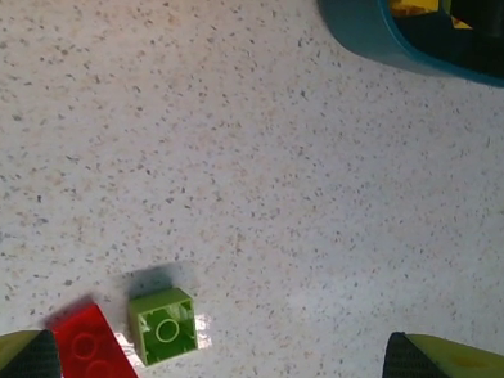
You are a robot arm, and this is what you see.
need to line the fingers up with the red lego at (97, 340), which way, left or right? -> left
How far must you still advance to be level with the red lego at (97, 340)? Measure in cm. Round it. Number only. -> 12
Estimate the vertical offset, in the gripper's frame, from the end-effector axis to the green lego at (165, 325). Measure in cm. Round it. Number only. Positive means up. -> -12
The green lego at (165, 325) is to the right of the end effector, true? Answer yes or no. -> no
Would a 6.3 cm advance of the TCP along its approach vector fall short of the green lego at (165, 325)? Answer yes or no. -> yes
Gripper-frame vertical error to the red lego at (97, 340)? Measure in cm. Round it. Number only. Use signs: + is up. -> -12
